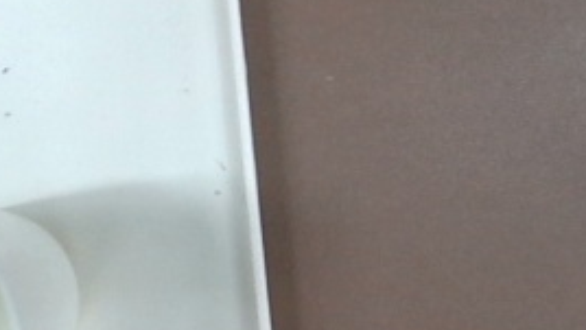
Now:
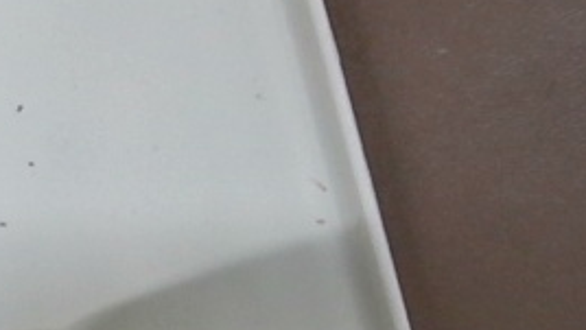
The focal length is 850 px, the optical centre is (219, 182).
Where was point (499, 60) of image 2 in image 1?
[371, 92]
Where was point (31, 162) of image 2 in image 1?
[7, 113]
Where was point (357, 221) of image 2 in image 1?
[241, 201]
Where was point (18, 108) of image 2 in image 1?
[3, 70]
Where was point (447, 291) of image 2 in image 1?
[303, 260]
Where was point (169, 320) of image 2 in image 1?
[93, 249]
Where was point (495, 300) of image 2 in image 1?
[338, 272]
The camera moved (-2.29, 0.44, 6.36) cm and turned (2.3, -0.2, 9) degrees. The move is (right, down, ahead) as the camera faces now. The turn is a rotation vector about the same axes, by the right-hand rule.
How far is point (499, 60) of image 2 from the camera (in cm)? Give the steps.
Same point in image 1: (371, 92)
Lens distortion: small
Corrected for the turn = (371, 92) rotated by (-2.3, 0.2, -9) degrees = (360, 103)
Disparity in x = 360 − 499 = -139 px
Pixels from centre = 360 − 219 = 141 px
Depth = (focal length × move right − pixels from centre × move ahead) / disparity = (850 × (-2.29) − 141 × 6.36) / (-139) = (-1946.5 − 896.76) / (-139) = -2843.26 / (-139) = 20.5 cm
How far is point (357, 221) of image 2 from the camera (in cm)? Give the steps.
Same point in image 1: (241, 201)
Lens distortion: small
Corrected for the turn = (241, 201) rotated by (-2.3, 0.2, -9) degrees = (249, 231)
Disparity in x = 249 − 357 = -108 px
Pixels from centre = 249 − 219 = 30 px
Depth = (focal length × move right − pixels from centre × move ahead) / disparity = (850 × (-2.29) − 30 × 6.36) / (-108) = (-1946.5 − 190.8) / (-108) = -2137.3 / (-108) = 19.8 cm
